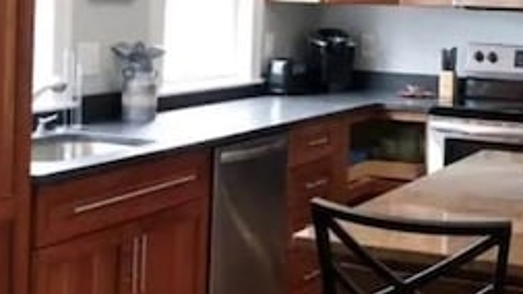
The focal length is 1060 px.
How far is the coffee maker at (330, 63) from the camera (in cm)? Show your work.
Edges: (333, 27), (333, 92)
Physical size ~ 31.7 cm
Size in the image = 92 - 27 = 65 px
Depth = focal length * physical size / size in the image = 1060 * 31.7 / 65 = 517.0 cm
